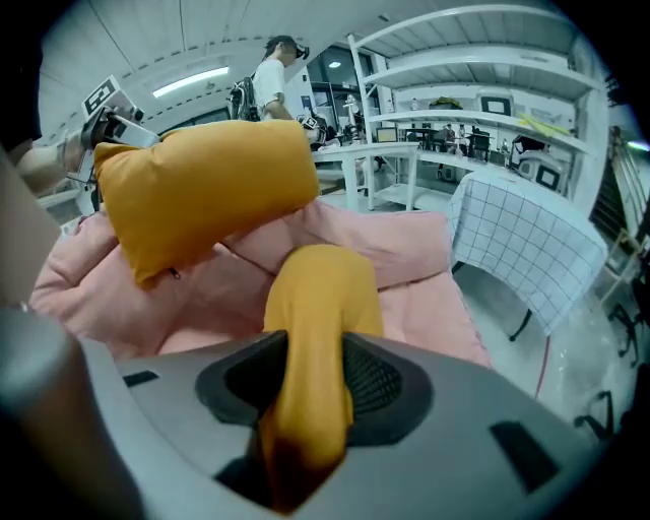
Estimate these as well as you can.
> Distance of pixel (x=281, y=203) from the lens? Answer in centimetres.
About 23.3 centimeters
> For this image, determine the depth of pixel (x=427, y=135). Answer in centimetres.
About 229.9 centimeters
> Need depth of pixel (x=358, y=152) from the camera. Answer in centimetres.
About 74.2 centimeters
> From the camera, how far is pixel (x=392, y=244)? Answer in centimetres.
About 31.2 centimeters
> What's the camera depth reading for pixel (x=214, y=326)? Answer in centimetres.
About 20.9 centimeters
